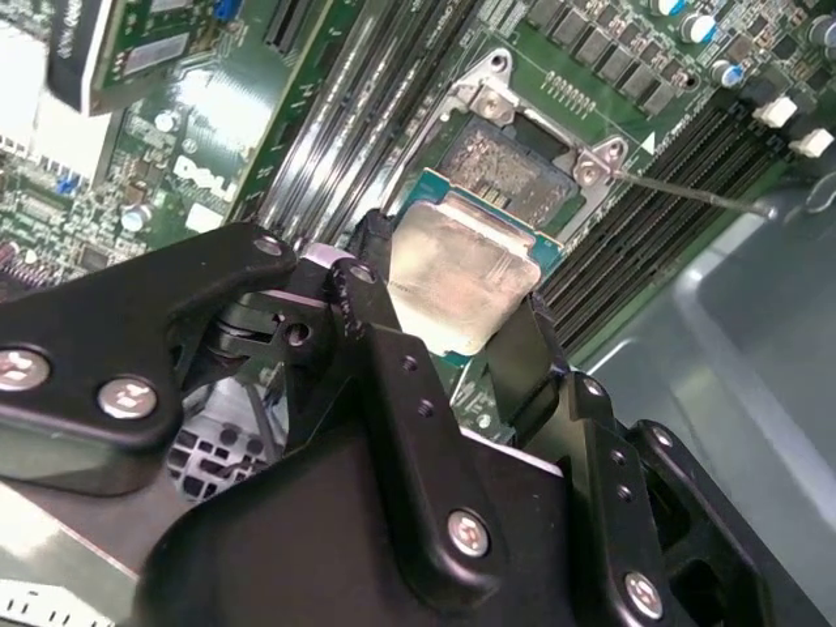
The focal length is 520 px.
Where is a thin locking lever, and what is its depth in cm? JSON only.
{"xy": [692, 195], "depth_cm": 20.4}
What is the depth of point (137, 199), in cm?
20.8
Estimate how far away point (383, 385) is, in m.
0.08
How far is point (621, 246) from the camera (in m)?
0.21
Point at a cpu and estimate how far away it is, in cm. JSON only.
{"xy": [460, 273], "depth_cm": 14.4}
